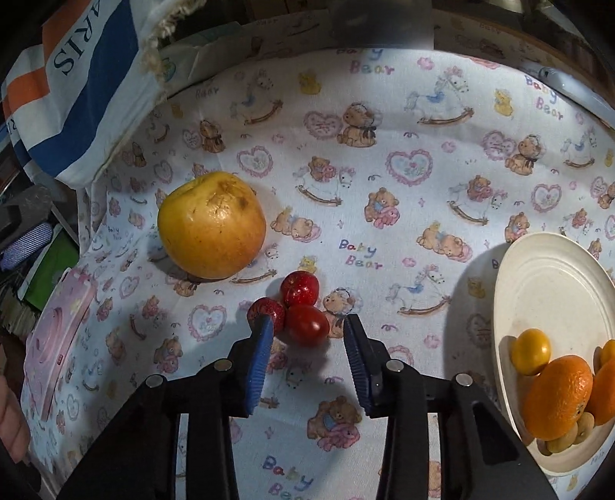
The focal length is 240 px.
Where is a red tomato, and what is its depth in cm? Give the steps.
Location: (306, 323)
Endpoints: (285, 325), (329, 325)
Size in the image = 329 − 285 = 44 px
True size ≈ 2.6 cm
Distance from the camera = focal length × true size ÷ size in the image = 240 × 2.6 ÷ 44 = 14.2 cm
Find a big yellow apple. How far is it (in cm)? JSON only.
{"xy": [212, 226], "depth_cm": 14.6}
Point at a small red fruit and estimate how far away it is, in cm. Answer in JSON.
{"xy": [263, 306], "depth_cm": 14.1}
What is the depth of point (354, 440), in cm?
9.9
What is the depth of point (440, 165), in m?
0.145
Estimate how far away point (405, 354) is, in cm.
12.6
